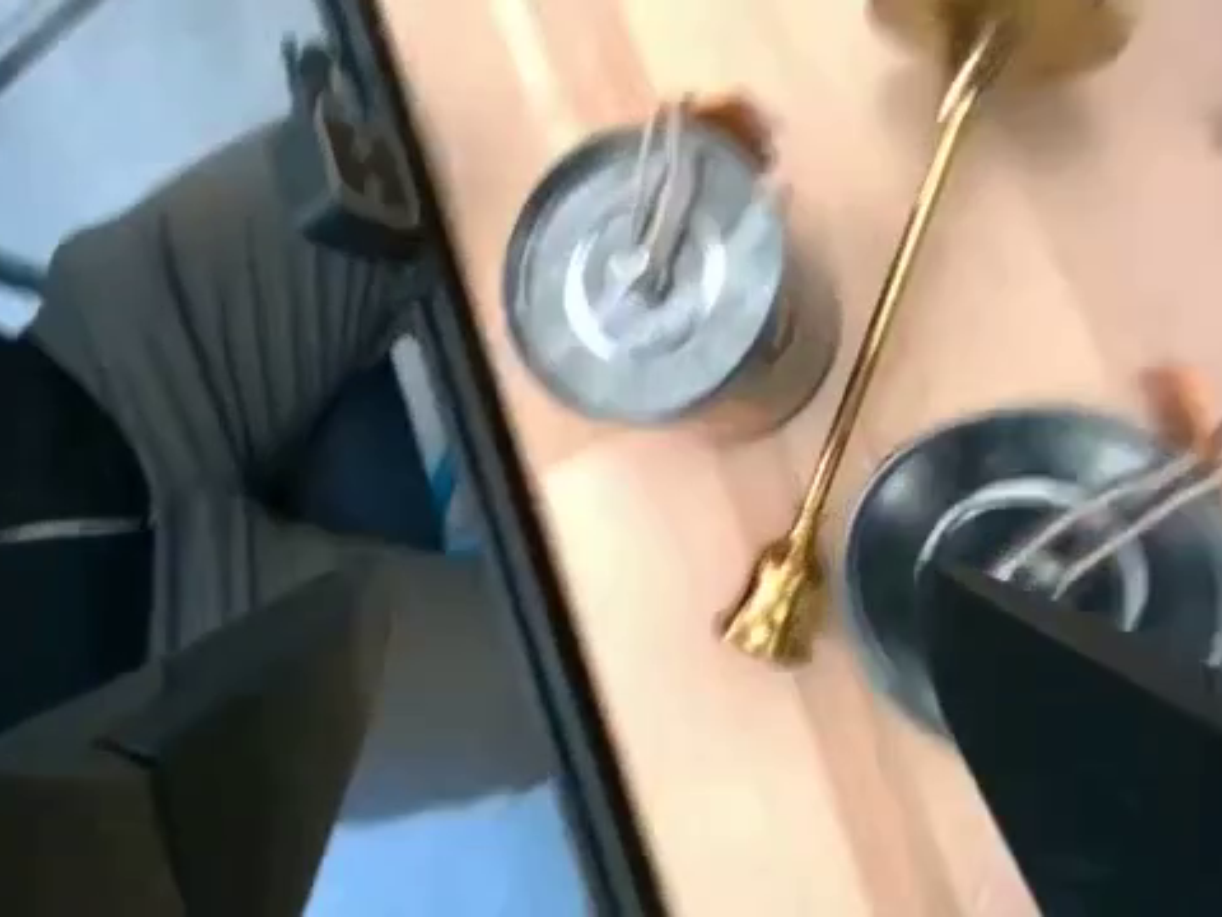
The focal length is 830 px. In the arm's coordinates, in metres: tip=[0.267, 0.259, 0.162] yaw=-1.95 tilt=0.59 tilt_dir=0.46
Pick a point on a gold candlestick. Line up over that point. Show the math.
Gold candlestick: pixel (882, 332)
Going straight down, the gripper lands at: (858, 525)
Offset right in the image: about 0.011 m
Offset up in the image: about 0.057 m
Image right, in the arm's axes = (cos(yaw), sin(yaw)) = (cos(-1.95), sin(-1.95)) = (-0.370, -0.929)
Image up, in the arm's axes = (-sin(yaw), cos(yaw)) = (0.929, -0.370)
Move = offset right * image right + offset up * image up = 0.011 * (-0.370, -0.929) + 0.057 * (0.929, -0.370) = (0.049, -0.031) m
Target = tip + move = (0.267, 0.259) + (0.049, -0.031) = (0.316, 0.228) m
Length of the move = sqrt(0.049^2 + (-0.031)^2) = 0.058 m
Lined up to begin with (within 0.02 m)? 0.058 >= 0.02, so no
